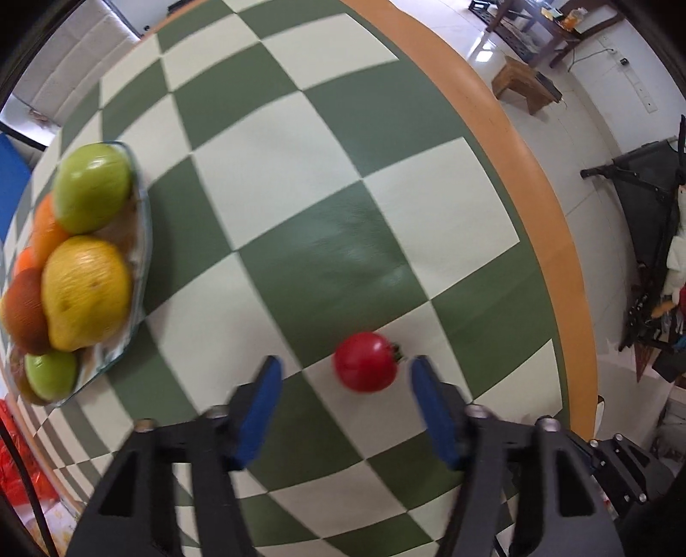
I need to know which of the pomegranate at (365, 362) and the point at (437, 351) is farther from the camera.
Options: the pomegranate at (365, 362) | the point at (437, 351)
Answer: the point at (437, 351)
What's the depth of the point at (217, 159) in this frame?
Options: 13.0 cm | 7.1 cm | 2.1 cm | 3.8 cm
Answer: 13.0 cm
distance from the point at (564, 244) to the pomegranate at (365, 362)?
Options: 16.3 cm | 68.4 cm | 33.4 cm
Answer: 16.3 cm
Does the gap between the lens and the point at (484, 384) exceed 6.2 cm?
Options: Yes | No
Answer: Yes
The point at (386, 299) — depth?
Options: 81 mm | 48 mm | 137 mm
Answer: 137 mm
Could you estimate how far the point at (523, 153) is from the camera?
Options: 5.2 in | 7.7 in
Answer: 5.2 in
